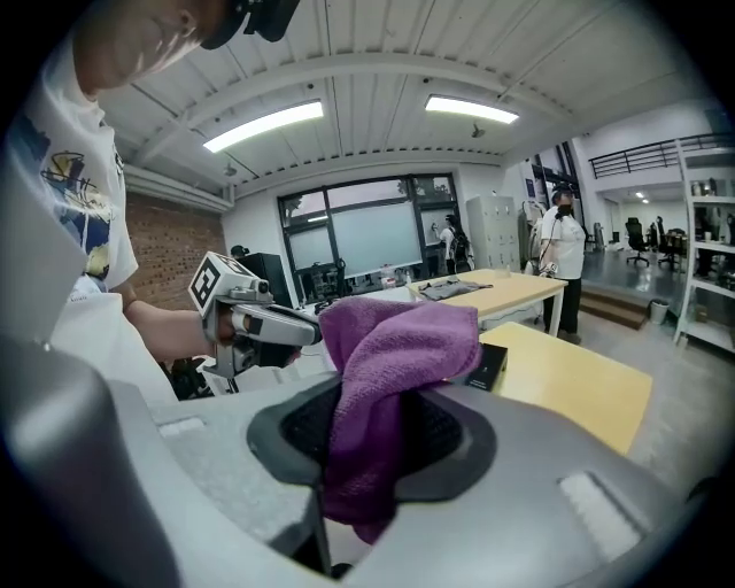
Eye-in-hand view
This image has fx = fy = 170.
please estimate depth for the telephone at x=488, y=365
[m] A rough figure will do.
0.36 meters
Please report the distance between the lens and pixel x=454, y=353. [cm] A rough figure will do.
8 centimeters
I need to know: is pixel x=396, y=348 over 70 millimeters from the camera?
Yes
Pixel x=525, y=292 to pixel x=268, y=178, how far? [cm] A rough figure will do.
363 centimeters
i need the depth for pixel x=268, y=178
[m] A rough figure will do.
2.36 meters
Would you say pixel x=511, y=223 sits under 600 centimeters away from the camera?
Yes
